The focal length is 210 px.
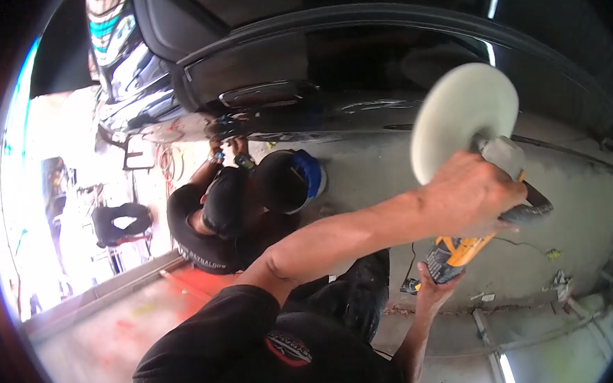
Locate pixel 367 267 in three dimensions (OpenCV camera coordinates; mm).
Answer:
(229, 295, 764)

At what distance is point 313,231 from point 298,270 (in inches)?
2.09

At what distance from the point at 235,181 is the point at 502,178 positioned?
2.361 feet

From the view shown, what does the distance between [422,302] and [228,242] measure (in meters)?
0.639

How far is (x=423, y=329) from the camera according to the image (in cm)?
32.5

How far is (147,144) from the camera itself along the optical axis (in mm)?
2083

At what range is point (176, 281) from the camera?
53.42 inches

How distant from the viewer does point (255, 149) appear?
1389mm

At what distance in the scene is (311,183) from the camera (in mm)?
971

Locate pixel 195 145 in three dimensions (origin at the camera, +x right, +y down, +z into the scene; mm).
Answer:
(-1075, -441, 1824)

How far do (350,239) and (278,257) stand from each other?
10.1 centimetres

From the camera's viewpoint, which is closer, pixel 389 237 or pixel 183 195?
pixel 389 237

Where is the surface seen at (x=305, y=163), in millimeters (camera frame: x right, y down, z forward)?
(-4, -125, 946)

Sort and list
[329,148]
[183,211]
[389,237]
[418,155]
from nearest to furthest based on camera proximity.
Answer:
[389,237] → [418,155] → [183,211] → [329,148]

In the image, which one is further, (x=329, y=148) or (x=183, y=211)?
(x=329, y=148)

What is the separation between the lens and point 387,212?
0.707 ft

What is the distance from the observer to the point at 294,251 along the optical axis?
263 millimetres

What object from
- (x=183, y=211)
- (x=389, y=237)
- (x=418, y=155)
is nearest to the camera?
(x=389, y=237)

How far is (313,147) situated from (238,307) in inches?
44.68

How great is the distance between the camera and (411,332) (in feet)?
1.117

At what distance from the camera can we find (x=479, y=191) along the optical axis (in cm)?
14.2

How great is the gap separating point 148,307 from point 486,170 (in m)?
1.772
